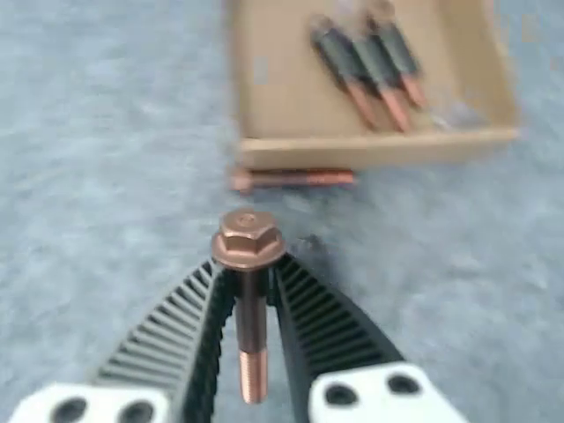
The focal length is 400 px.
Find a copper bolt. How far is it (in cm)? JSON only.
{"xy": [245, 180], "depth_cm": 23.2}
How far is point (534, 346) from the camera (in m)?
0.219
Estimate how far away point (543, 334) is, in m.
0.221
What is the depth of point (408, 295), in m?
0.224
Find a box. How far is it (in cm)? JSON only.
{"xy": [298, 122], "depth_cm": 25.4}
